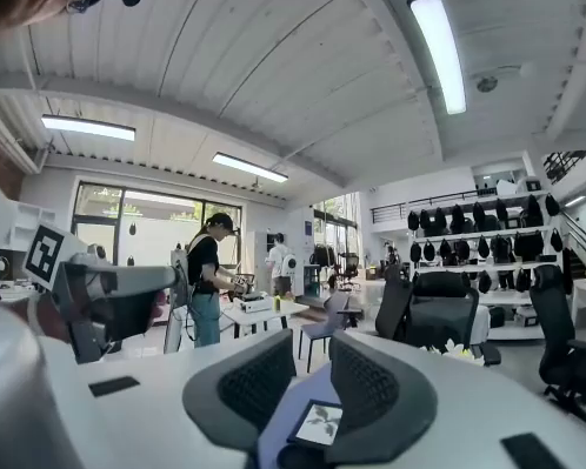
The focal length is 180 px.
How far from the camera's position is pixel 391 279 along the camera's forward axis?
1363mm

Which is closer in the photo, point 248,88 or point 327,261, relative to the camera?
point 248,88

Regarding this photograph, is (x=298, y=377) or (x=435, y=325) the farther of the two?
(x=298, y=377)

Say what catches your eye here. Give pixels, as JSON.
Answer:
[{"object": "leafy sprig", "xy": [320, 419]}]

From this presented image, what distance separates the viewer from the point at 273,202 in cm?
485.4

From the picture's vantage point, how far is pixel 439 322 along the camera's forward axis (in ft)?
2.916

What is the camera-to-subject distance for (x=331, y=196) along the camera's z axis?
401.5 cm

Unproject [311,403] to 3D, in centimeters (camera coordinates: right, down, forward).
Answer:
(4.0, 46.8, 37.2)

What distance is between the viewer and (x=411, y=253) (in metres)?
2.111

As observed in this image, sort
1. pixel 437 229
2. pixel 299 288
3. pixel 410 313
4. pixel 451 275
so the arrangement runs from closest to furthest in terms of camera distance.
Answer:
pixel 451 275 < pixel 410 313 < pixel 437 229 < pixel 299 288

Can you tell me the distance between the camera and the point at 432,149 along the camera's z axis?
89.99 inches

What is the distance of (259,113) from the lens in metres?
1.962

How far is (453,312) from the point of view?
84.2cm

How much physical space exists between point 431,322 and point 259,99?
2.625m

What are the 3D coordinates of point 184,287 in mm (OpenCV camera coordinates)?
(-832, 388, 1228)

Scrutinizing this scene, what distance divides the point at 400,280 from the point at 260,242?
10.968 ft

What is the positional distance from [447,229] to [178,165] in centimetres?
453.2

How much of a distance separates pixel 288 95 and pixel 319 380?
2.346 meters
